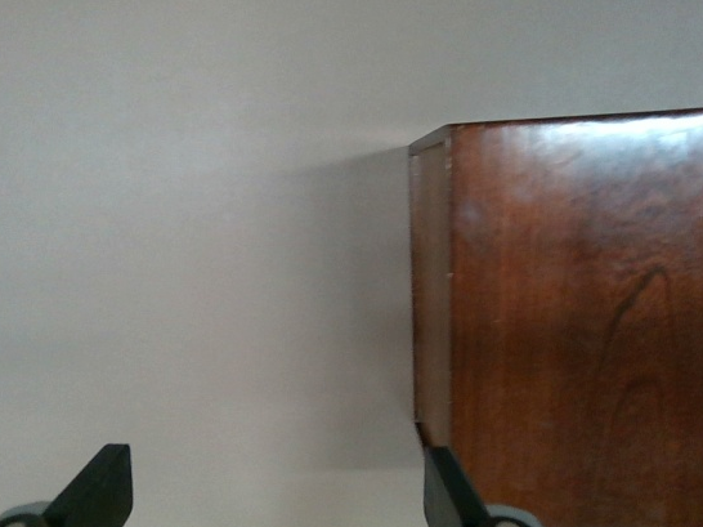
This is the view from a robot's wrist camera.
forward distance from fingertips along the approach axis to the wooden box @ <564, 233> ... 9 inches
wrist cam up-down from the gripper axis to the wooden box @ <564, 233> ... up by 3 inches
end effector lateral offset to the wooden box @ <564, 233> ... right by 8 inches
